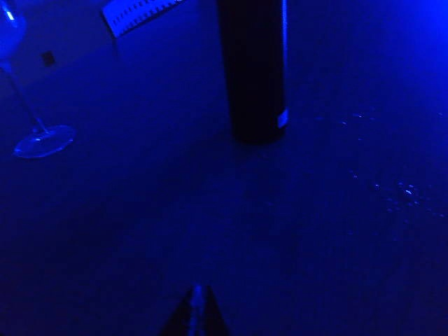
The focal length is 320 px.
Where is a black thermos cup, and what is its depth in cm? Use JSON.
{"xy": [253, 26], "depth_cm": 28.5}
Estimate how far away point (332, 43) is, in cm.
57.6
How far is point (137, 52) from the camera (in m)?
0.705
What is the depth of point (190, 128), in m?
0.410
